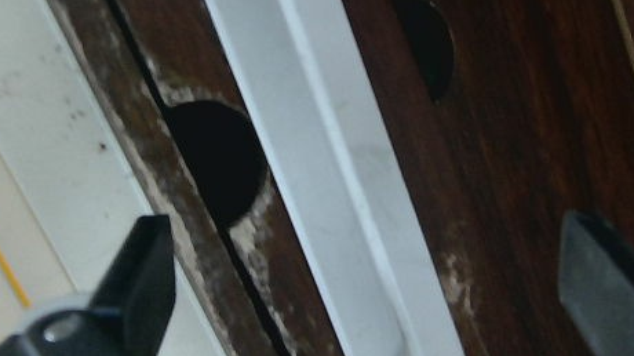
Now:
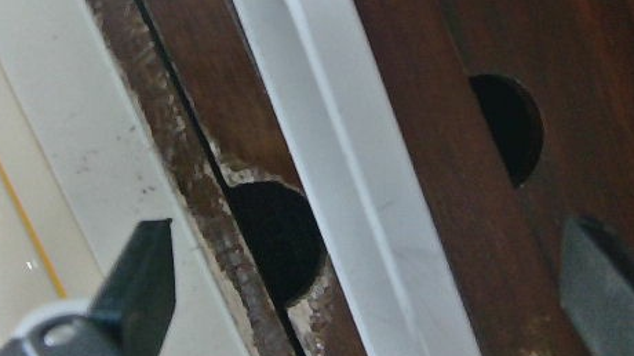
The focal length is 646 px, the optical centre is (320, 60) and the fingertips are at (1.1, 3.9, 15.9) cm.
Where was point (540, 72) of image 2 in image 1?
out of view
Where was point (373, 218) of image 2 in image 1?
[329, 119]
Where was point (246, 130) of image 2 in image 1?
[184, 47]
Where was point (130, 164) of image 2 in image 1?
[56, 88]
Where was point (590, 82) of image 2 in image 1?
[491, 4]
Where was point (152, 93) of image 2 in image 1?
[82, 6]
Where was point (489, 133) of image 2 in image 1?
[411, 49]
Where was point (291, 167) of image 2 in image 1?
[232, 85]
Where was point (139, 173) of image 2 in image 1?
[67, 97]
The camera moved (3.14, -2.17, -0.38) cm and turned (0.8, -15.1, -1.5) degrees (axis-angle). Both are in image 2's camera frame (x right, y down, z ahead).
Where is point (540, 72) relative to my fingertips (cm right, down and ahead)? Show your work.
In image 1: out of view, so can't triangulate
Depth by eye ≈ 20.9 cm
Right of the camera = (x - centre x) * depth / focal length = (540 - 320) * 20.9 / 646 = 7.1 cm
Down from the camera = (y - centre y) * depth / focal length = (72 - 60) * 20.9 / 646 = 0.4 cm
Offset = (right, down, depth) - fingertips = (7.1, 0.4, 20.9) - (1.1, 3.9, 15.9) = (6.0, -3.5, 5.0) cm
If I closed now, would that point be between the fingertips? no
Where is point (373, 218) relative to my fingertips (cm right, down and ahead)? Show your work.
In image 1: (329, 119)
Lens distortion: small
Without the rotation = (329, 119) rotated by (-0.8, 15.1, 1.5) degrees = (502, 133)
Shift in x = 502 - 373 = 129 px
Pixels from centre = 502 - 320 = 182 px
Depth = (focal length * move right - pixels from centre * move ahead) / shift = (646 * 3.14 - 182 * (-0.38)) / 129 = (2028.44 - (-69.16)) / 129 = 2097.6 / 129 = 16.3 cm
Right of the camera = (x - centre x) * depth / focal length = (373 - 320) * 16.3 / 646 = 1.3 cm
Down from the camera = (y - centre y) * depth / focal length = (218 - 60) * 16.3 / 646 = 4.0 cm
Offset = (right, down, depth) - fingertips = (1.3, 4.0, 16.3) - (1.1, 3.9, 15.9) = (0.2, 0.1, 0.4) cm
If I closed now, would that point be between the fingertips? yes
